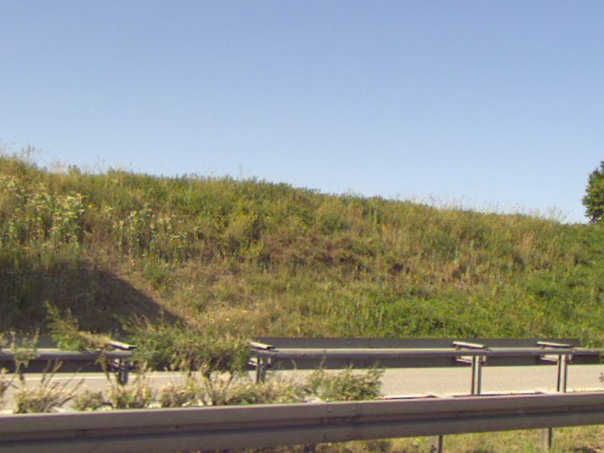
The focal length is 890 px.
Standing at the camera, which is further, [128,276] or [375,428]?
[128,276]

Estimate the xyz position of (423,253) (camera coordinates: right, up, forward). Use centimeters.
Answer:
(448, -99, 3358)

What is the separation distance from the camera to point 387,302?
29121mm

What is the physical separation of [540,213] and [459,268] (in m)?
8.48

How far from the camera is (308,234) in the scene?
31.1 m

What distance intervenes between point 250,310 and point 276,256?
11.6 feet

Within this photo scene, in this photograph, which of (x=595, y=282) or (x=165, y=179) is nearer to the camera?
(x=165, y=179)

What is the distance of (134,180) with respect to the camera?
29508mm

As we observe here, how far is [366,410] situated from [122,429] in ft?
6.60

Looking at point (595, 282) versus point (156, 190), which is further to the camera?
point (595, 282)

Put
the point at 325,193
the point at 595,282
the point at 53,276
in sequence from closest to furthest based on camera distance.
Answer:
the point at 53,276, the point at 325,193, the point at 595,282

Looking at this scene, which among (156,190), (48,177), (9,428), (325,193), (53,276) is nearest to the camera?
(9,428)

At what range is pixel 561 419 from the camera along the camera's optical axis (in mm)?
8119

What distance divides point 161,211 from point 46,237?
179 inches

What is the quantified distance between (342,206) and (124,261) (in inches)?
404

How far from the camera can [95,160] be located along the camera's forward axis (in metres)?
29.7

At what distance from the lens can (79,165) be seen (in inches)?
1107

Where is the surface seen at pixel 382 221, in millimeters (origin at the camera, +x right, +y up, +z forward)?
(2964, 112, 33857)

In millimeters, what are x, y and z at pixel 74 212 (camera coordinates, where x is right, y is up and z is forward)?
(-6824, 409, 26352)

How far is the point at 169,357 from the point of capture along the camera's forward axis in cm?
754

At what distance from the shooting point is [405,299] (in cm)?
2952

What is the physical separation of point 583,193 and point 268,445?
141ft

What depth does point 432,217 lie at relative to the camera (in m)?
35.5
